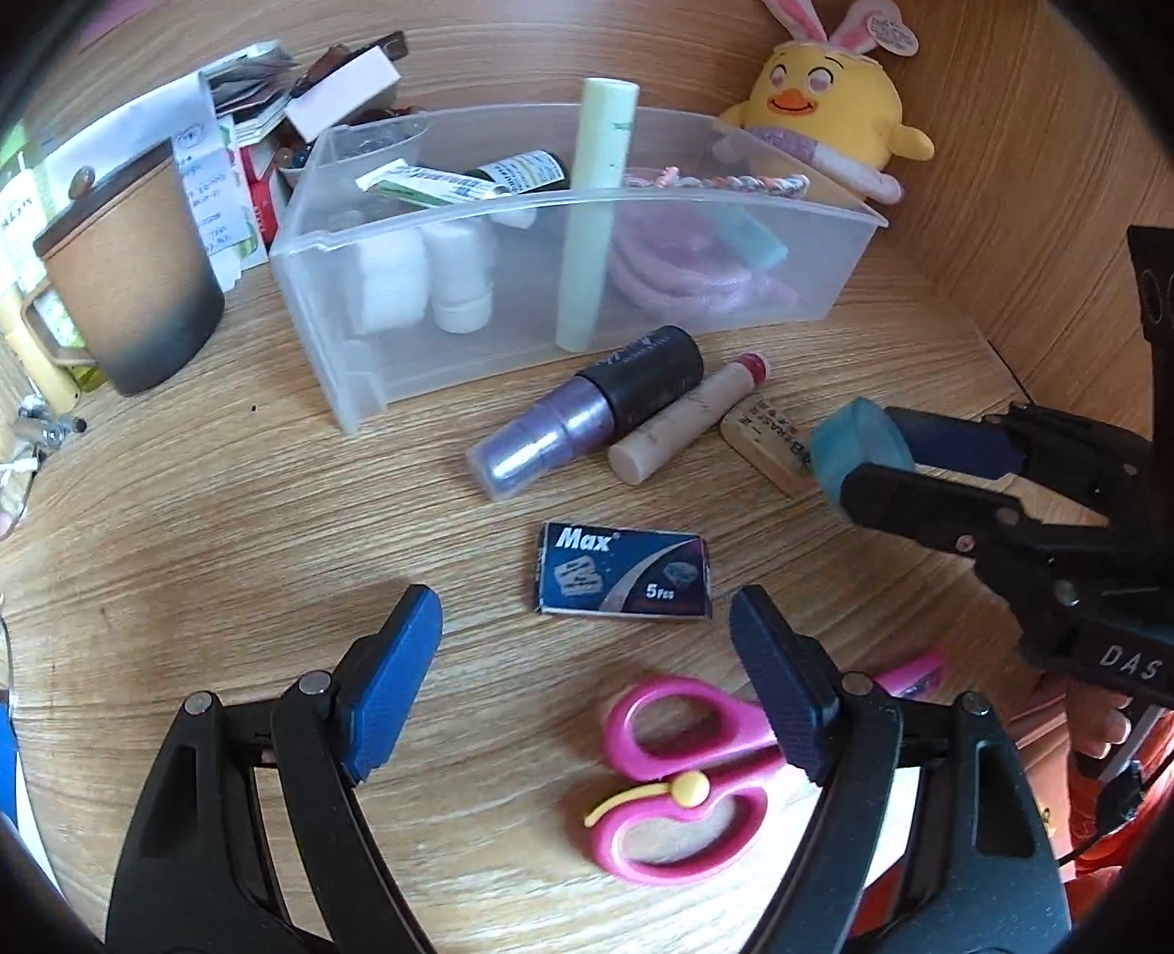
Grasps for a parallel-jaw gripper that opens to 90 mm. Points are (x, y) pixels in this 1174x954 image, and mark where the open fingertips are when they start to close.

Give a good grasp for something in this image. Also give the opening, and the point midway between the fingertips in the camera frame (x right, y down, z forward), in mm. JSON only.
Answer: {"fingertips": [[489, 547], [749, 591]], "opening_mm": 80, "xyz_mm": [11, 28, 130]}

